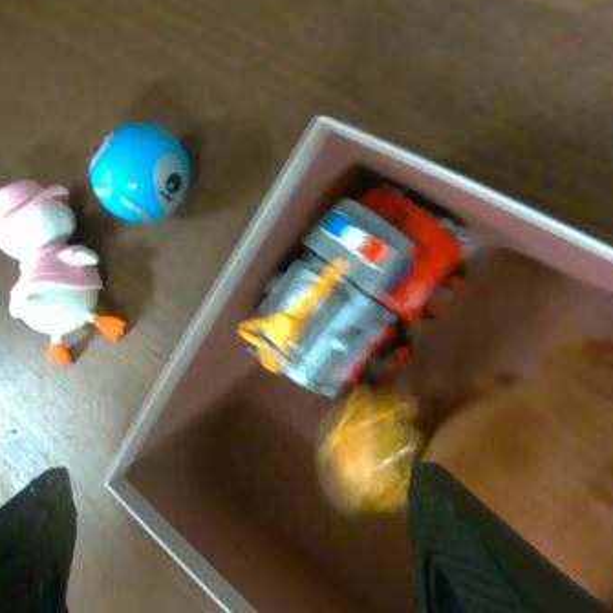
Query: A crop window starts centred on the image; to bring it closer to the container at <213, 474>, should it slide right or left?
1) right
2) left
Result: 2
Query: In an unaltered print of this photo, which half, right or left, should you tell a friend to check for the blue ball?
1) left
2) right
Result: 1
